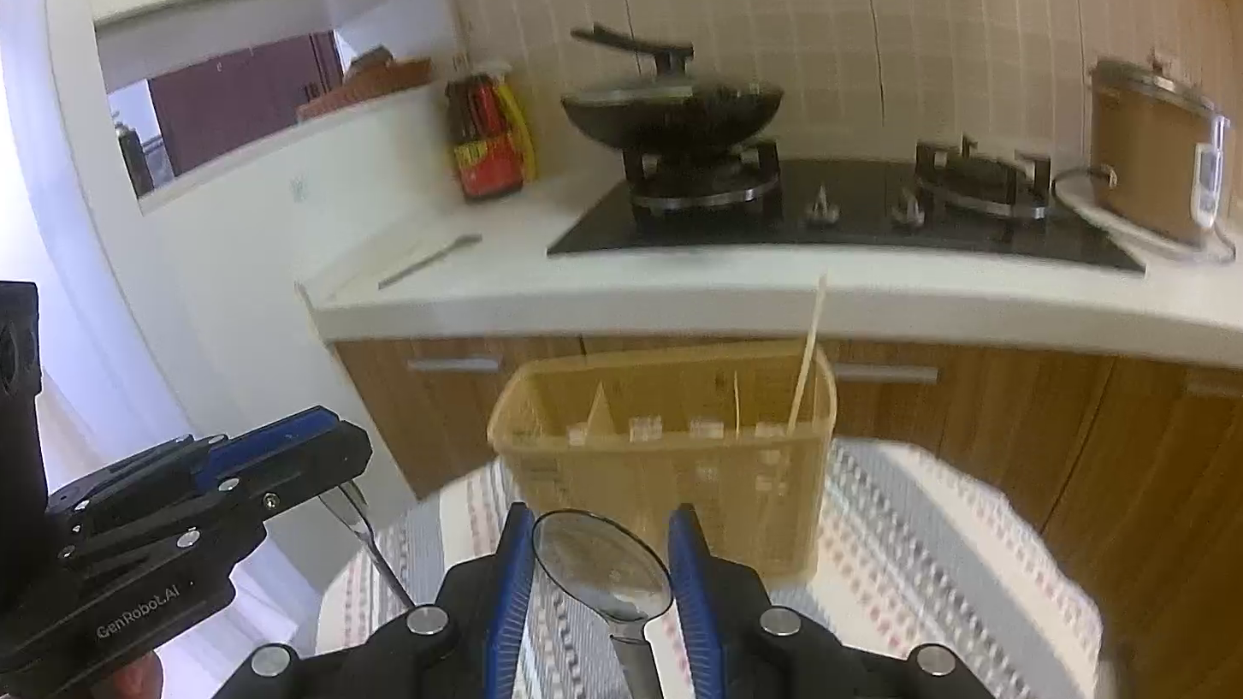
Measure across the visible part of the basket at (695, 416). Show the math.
True span: about 18.6 cm
Edges: (489, 422), (824, 469)
Apparent span = sqrt((824 - 489)^2 + (469 - 422)^2) = 338 px
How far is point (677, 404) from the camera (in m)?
0.330
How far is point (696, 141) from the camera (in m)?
0.586
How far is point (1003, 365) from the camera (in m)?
0.407
